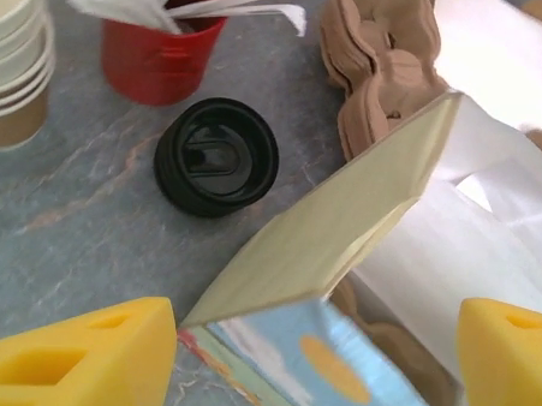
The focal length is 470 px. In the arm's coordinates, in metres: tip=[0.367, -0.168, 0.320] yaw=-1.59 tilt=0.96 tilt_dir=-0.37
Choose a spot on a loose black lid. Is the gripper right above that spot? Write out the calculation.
Loose black lid: at (216, 156)
Spot straight below the gripper: (143, 347)
Offset right in the image ≈ 0.033 m
Offset up in the image ≈ 0.141 m
Image right, in the arm's axes = (cos(yaw), sin(yaw)) = (cos(-1.59), sin(-1.59)) = (-0.019, -1.000)
Image up, in the arm's axes = (-sin(yaw), cos(yaw)) = (1.000, -0.019)
Move = offset right × image right + offset up × image up = 0.033 × (-0.019, -1.000) + 0.141 × (1.000, -0.019) = (0.140, -0.036) m
Target = tip + move = (0.367, -0.168) + (0.140, -0.036) = (0.507, -0.204) m
Length of the move = √(0.140² + (-0.036)²) = 0.145 m
Lined up (within 0.02 m)? 0.145 ≥ 0.02, so no
